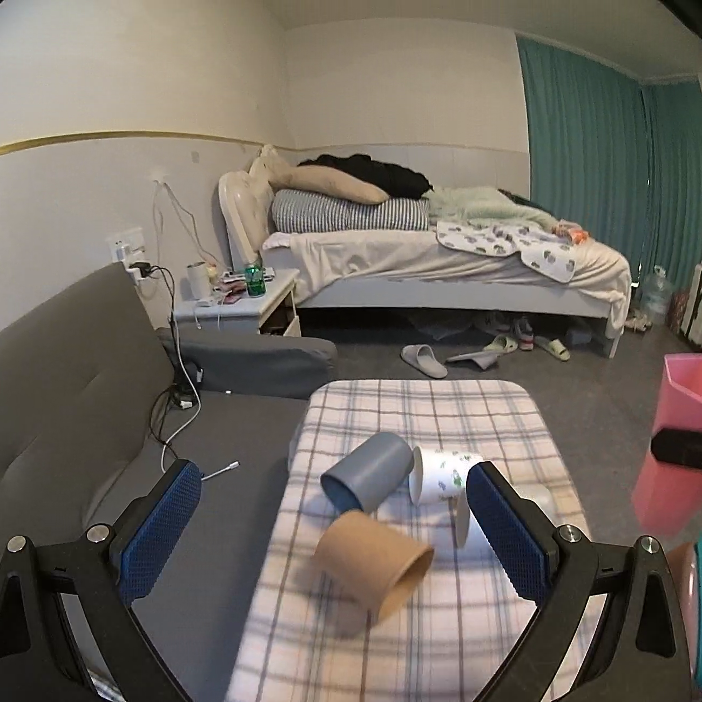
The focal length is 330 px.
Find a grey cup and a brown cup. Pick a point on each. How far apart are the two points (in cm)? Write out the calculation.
Grey cup: at (364, 478), depth ~ 34.8 cm
Brown cup: at (378, 564), depth ~ 24.2 cm
Gap in the image plane ~ 4.4 cm
Depth gap = 34.8 - 24.2 = 10.6 cm
Total distance = sqrt(gap in the image plane**2 + depth gap**2) = sqrt(4.4**2 + 10.6**2) = 11.5 cm
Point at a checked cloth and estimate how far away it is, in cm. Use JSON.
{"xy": [310, 644], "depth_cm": 24.0}
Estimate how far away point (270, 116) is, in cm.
186.5
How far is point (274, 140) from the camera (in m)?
1.97
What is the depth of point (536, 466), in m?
0.39
